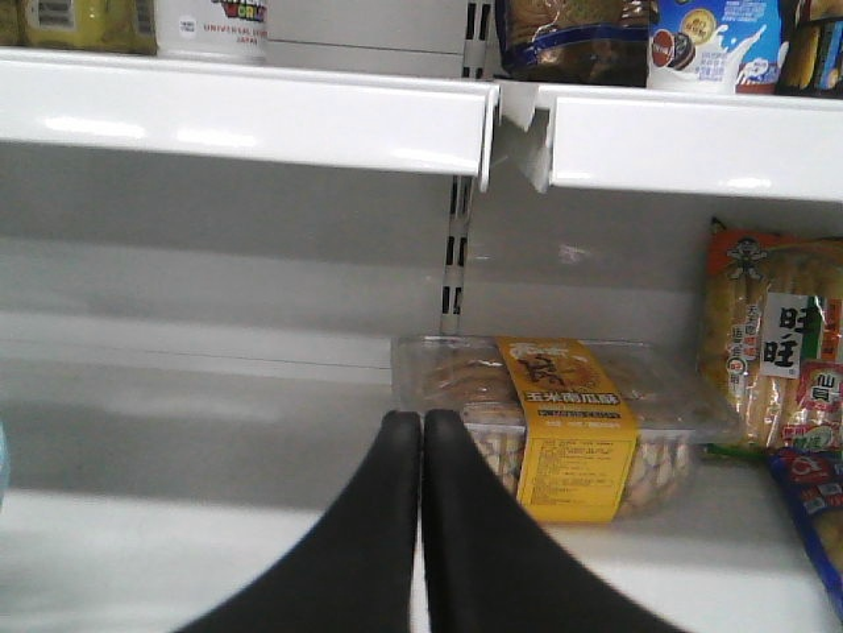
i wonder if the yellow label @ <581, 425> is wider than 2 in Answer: Yes.
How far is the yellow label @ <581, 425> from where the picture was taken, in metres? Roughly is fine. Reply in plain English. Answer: The z-distance from the camera to the yellow label @ <581, 425> is 0.41 m.
